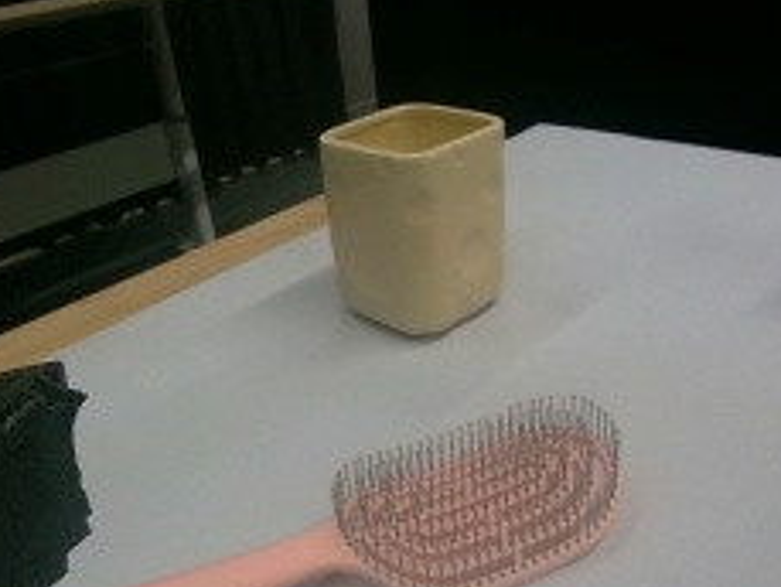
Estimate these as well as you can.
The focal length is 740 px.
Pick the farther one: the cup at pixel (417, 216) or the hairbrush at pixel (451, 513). the cup
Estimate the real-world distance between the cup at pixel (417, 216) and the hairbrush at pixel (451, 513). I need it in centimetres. 16.2 cm
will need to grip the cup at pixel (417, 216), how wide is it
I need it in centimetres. 9.9 cm
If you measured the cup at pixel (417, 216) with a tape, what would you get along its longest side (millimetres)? 140 mm
